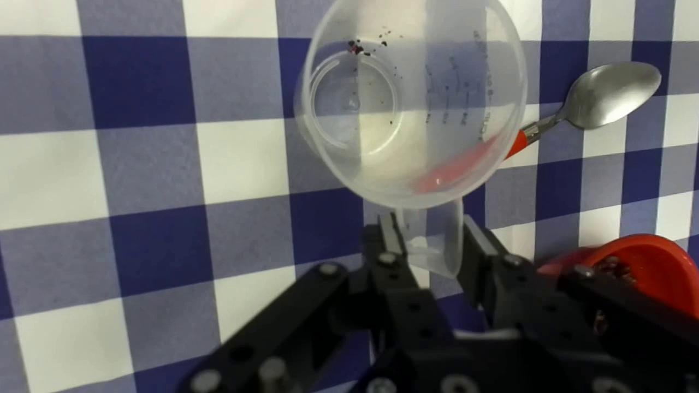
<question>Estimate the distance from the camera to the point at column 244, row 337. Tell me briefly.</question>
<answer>It's about 3.7 inches away.</answer>
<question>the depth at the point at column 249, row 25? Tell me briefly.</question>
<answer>Looks like 7.8 inches.</answer>
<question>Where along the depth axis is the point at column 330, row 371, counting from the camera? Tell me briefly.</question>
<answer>9.4 inches, roughly.</answer>
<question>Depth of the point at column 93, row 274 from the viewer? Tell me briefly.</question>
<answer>Depth: 7.4 inches.</answer>
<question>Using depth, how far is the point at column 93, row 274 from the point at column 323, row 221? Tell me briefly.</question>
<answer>Approximately 4.5 inches.</answer>
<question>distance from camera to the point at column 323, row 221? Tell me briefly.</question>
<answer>Approximately 8.9 inches.</answer>
